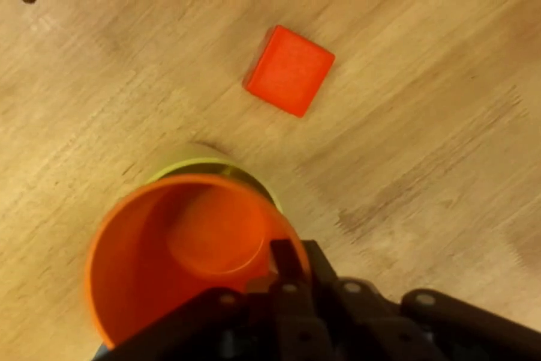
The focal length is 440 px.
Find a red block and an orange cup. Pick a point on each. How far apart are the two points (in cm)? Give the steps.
Red block: at (284, 80), depth ≈ 23.7 cm
Orange cup: at (185, 233), depth ≈ 22.2 cm
Difference across the image ≈ 9.7 cm
Depth difference = 23.7 - 22.2 = 1.5 cm
Distance = sqrt(difference across the image^2 + depth difference^2) = sqrt(9.7^2 + 1.5^2) = 9.8 cm
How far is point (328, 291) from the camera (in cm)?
13.1
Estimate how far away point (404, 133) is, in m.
0.277
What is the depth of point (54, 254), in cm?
30.3
